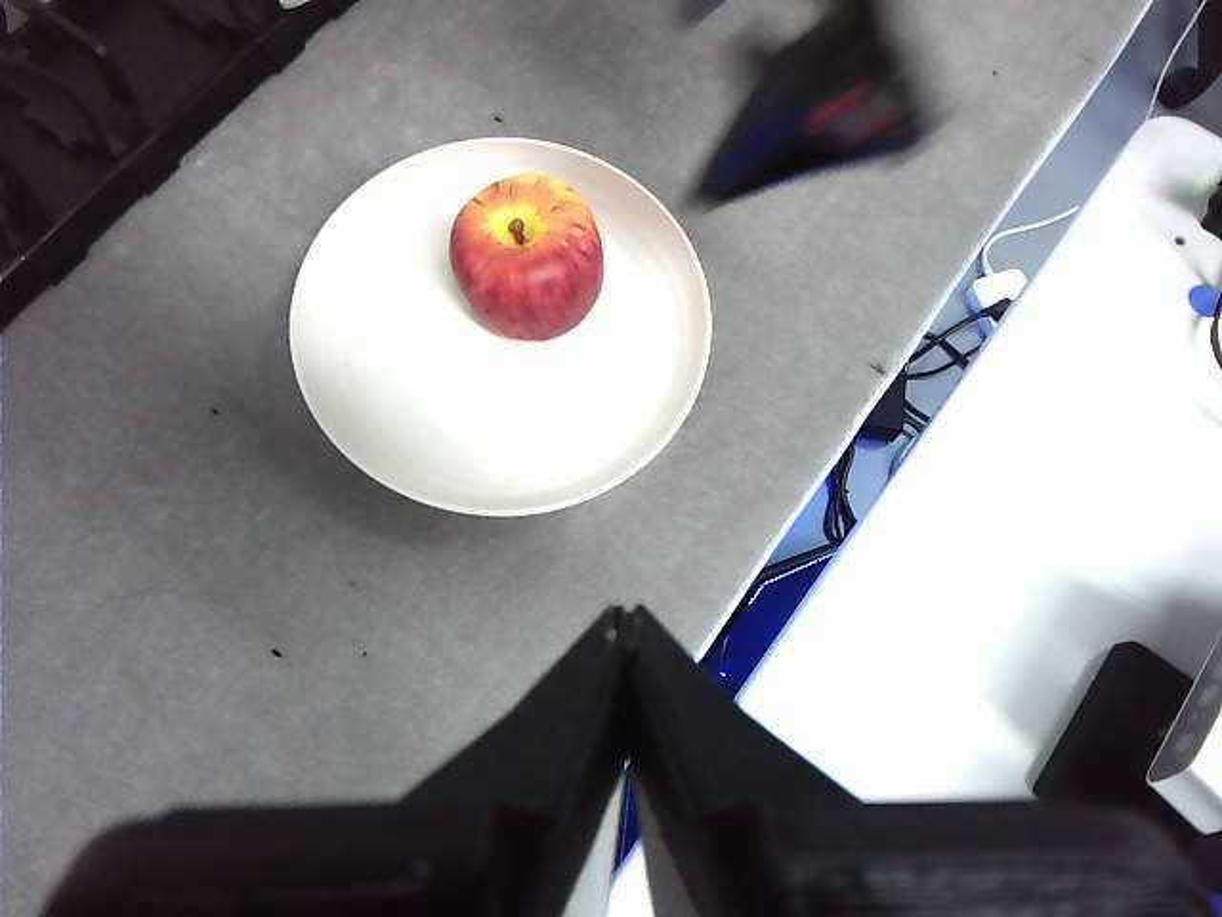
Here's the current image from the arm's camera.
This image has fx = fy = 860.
Question: If the robot must push one through a tight opening, which is the riskier choice, the apple or the plate at pixel 478,421?
Answer: the plate

Question: Would a sticker reading 'bigger of the pair' be misplaced if it went on the apple rather than the plate at pixel 478,421?
Answer: yes

